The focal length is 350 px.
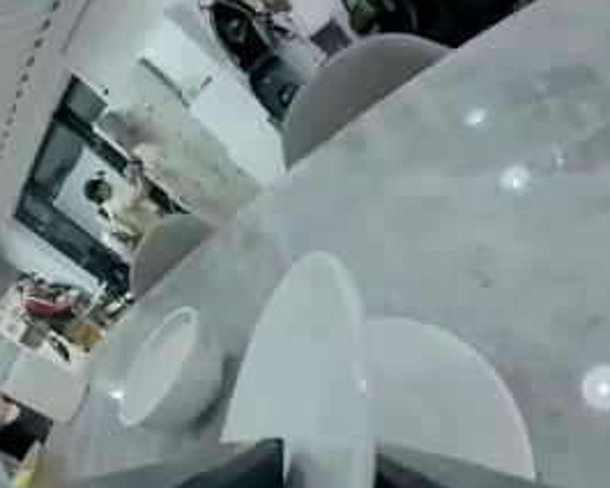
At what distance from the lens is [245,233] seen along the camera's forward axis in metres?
0.435

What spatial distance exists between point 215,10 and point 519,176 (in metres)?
2.331

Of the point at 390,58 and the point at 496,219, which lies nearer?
the point at 496,219

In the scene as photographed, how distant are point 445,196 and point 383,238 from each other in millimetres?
50

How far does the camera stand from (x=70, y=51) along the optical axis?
291.5 centimetres

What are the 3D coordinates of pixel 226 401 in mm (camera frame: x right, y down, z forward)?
(-57, 113, 231)

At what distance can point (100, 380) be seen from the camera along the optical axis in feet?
1.618

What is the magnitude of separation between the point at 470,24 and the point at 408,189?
177.7 cm

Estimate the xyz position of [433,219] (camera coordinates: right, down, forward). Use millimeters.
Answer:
(81, -16, 210)

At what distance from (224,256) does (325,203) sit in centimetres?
17.0

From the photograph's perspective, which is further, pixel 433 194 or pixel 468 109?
pixel 468 109

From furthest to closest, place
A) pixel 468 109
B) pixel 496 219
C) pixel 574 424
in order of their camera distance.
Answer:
pixel 468 109 > pixel 496 219 > pixel 574 424

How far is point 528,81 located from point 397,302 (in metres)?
0.209

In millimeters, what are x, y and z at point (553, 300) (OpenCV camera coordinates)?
(104, 22, 125)

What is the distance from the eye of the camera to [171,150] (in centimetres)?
308.0

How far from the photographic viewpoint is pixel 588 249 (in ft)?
0.415

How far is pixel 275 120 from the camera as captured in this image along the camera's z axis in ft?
8.889

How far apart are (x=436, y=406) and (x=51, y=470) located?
1.770ft

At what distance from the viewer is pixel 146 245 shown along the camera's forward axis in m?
0.635

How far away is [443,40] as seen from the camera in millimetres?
1591

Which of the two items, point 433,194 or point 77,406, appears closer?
point 433,194

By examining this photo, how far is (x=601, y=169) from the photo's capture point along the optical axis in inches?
5.67

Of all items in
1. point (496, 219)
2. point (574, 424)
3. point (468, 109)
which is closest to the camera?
point (574, 424)
